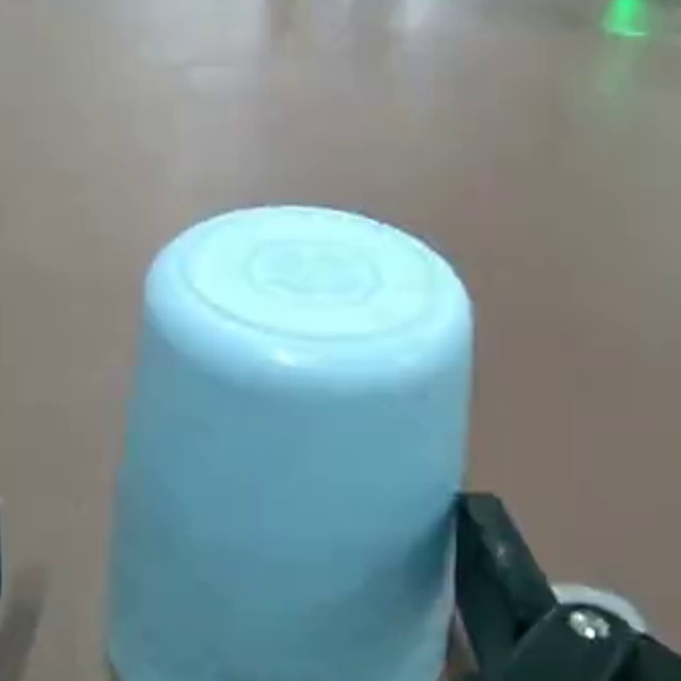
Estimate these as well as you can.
the blue IKEA cup located at (301, 442) left-right relation to gripper = Right
Vertical direction from the gripper's centerline to the blue IKEA cup located at (301, 442) in wrist view = Up
